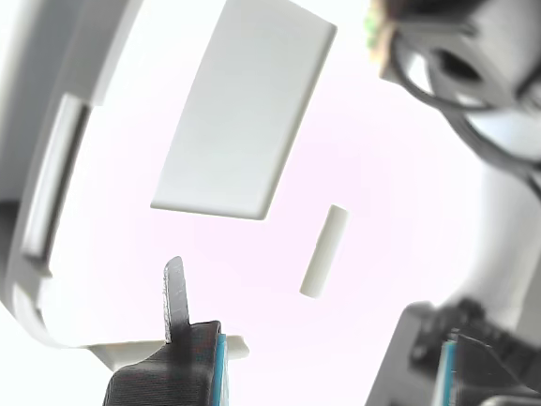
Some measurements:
Of point (253, 148) and the small white bar at (324, 251), which lies nearer to the camera? Answer in a sentence.
That's point (253, 148).

distance camera the washed-out plate at (244, 109)
No need to be exact. Answer in a sentence.
The camera is 289 mm from the washed-out plate at (244, 109).

Which of the two, point (105, 229) or point (335, 18), is further from the camera? Tell me briefly.
Farther: point (335, 18)

